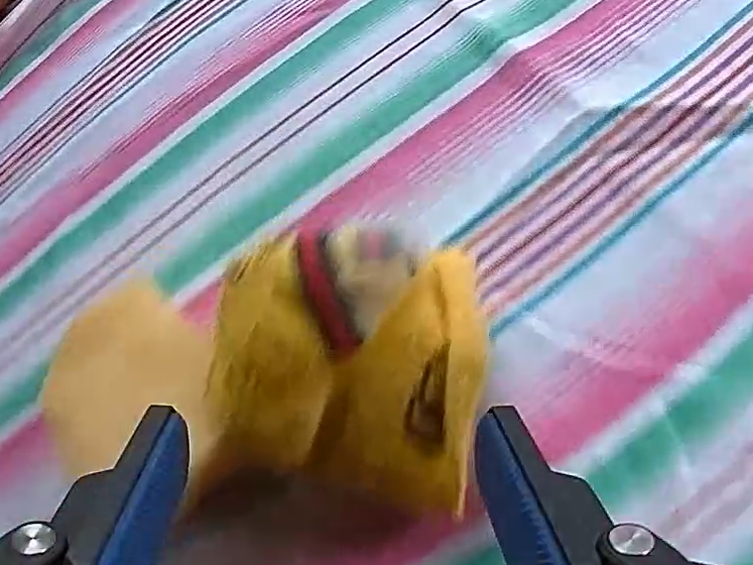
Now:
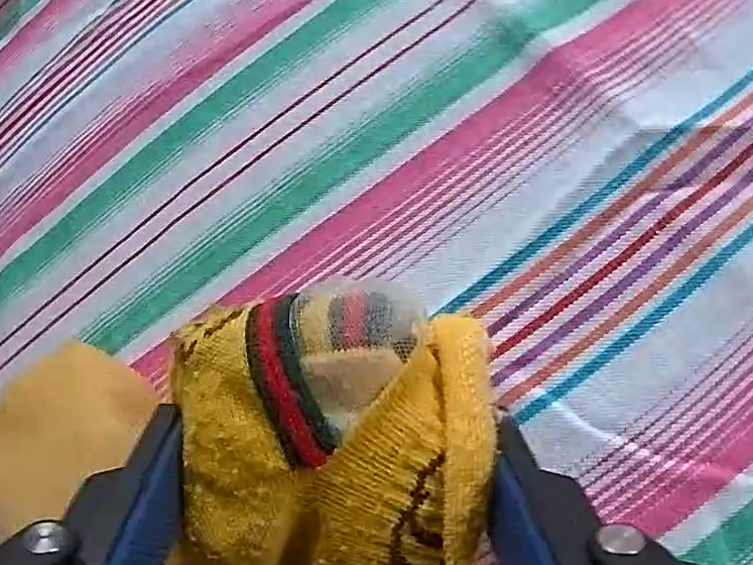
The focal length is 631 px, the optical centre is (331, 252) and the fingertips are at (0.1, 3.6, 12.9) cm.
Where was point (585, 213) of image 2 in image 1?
[543, 173]
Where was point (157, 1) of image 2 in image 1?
[190, 19]
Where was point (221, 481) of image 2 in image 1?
[272, 369]
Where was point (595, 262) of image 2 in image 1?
[553, 209]
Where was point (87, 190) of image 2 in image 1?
[132, 174]
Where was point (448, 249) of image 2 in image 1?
[438, 205]
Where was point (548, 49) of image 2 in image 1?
[514, 53]
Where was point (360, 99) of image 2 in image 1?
[364, 95]
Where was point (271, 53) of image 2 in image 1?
[290, 61]
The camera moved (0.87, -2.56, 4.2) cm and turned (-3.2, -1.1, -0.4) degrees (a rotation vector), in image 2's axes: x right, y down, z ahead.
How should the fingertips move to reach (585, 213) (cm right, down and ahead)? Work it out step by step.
Same point in image 1: (543, 173)
Lens distortion: noticeable, but triangulation still works here
Corrected for the turn = (543, 173) rotated by (3.2, 1.1, 0.4) degrees = (559, 138)
Shift in y = 138 - 213 = -75 px
Pixels from centre = 138 - 252 = -114 px
Depth = (focal length * move down - pixels from centre * move ahead) / shift = (631 * (-2.56) - (-114) * 4.2) / (-75) = (-1615.36 - (-478.8)) / (-75) = -1136.56 / (-75) = 15.2 cm
Right of the camera ~ 6.5 cm
Down from the camera ~ -1.0 cm
From the fingertips = (right, down, depth) - fingertips = (6.5, -1.0, 15.2) - (0.1, 3.6, 12.9) = (6.4, -4.6, 2.3) cm
Between the fingers? no
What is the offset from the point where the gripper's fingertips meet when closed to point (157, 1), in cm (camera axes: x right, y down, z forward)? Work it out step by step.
Same point in image 1: (190, 19)
Lens distortion: too large to triangulate
Estimated depth ~ 23.1 cm
Right of the camera ~ -6.9 cm
Down from the camera ~ -10.0 cm
From the fingertips = (right, down, depth) - fingertips = (-6.9, -10.0, 23.1) - (0.1, 3.6, 12.9) = (-7.0, -13.6, 10.2) cm
Between the fingers? no
